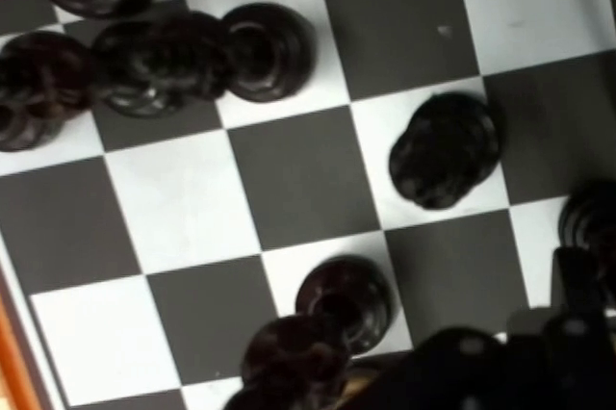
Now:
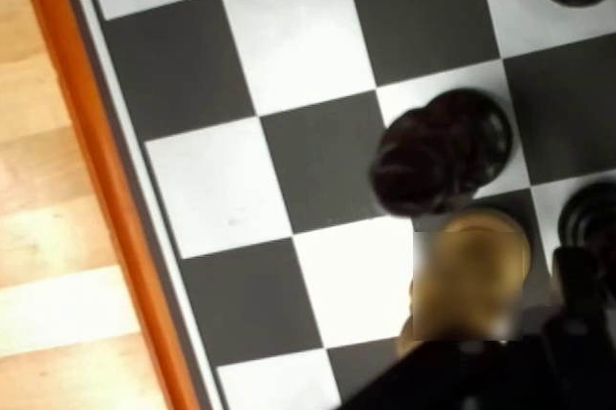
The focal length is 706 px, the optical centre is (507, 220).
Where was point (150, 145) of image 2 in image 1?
[36, 298]
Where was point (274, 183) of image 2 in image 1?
[162, 336]
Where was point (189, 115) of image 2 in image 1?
[74, 270]
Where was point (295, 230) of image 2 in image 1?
[183, 380]
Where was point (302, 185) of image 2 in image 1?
[190, 338]
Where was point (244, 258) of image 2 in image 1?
[133, 405]
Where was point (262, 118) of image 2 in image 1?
[148, 275]
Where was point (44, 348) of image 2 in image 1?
out of view
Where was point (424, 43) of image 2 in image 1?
[308, 211]
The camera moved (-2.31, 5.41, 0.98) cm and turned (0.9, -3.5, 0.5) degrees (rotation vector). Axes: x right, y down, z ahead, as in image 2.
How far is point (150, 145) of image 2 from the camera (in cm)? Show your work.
Same point in image 1: (36, 298)
Lens distortion: small
Without the rotation = (36, 298) rotated by (-0.9, 3.5, -0.5) degrees = (96, 310)
Parallax in y = 310 - 145 = 165 px
Pixels from centre = 310 - 220 = 90 px
Depth = (focal length * move down - pixels from centre * move ahead) / parallax = (706 * 5.41 - 90 * 0.98) / 165 = (3819.46 - 88.2) / 165 = 3731.26 / 165 = 22.6 cm
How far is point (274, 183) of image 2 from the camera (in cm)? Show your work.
Same point in image 1: (162, 336)
Lens distortion: small
Without the rotation = (162, 336) rotated by (-0.9, 3.5, -0.5) degrees = (214, 347)
Parallax in y = 347 - 183 = 164 px
Pixels from centre = 347 - 220 = 127 px
Depth = (focal length * move down - pixels from centre * move ahead) / parallax = (706 * 5.41 - 127 * 0.98) / 164 = (3819.46 - 124.46) / 164 = 3695 / 164 = 22.5 cm
